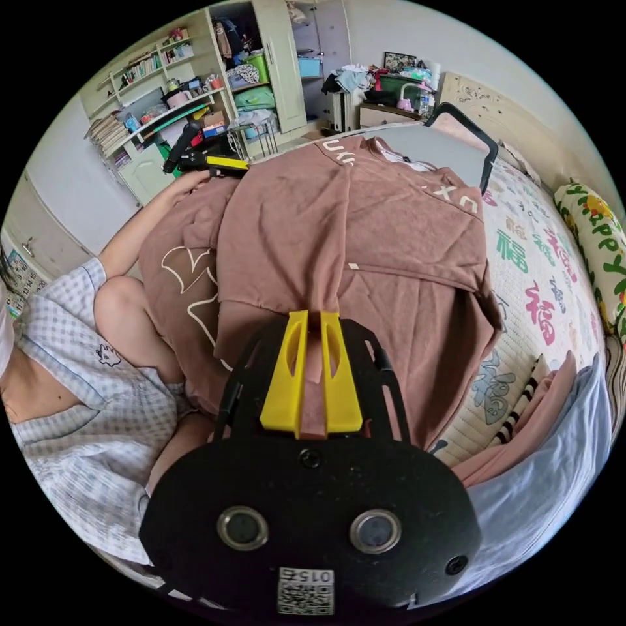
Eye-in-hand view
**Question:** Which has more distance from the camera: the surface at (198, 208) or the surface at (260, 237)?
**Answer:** surface at (198, 208)

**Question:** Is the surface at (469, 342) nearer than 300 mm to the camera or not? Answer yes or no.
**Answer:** yes

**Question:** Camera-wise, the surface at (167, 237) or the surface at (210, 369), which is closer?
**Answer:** surface at (210, 369)

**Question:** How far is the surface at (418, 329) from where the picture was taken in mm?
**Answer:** 185

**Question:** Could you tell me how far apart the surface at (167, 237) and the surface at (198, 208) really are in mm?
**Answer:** 86

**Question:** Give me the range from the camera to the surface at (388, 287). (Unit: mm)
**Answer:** 195

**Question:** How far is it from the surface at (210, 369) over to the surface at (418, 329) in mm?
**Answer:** 238

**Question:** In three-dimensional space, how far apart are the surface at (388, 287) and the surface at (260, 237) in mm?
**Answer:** 170

